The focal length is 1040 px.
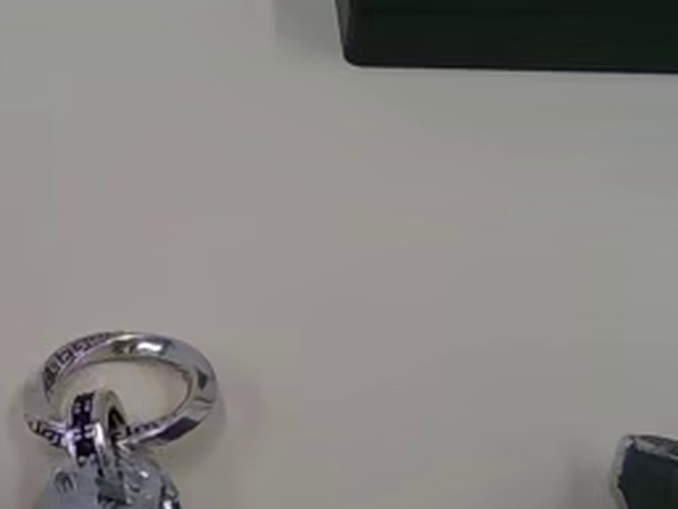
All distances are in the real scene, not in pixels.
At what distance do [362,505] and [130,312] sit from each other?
0.120 ft

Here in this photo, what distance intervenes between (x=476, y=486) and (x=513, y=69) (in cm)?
7.8

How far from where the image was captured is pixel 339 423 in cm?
11.4

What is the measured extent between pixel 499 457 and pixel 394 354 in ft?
0.056

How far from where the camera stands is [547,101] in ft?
0.540

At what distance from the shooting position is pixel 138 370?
0.116 metres

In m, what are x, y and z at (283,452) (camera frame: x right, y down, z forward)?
(-0.006, 0.021, 0.111)

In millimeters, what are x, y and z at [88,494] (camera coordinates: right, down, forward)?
(-25, 24, 99)

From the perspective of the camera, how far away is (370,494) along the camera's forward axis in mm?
108

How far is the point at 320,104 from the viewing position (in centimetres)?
15.9

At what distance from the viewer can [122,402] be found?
0.370 feet

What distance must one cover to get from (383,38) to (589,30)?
3.0 centimetres

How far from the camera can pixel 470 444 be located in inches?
4.50

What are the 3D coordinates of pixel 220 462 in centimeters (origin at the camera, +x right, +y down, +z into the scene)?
(-1.2, 2.2, 10.8)

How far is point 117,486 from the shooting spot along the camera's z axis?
0.100 metres

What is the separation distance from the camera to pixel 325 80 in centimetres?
16.3
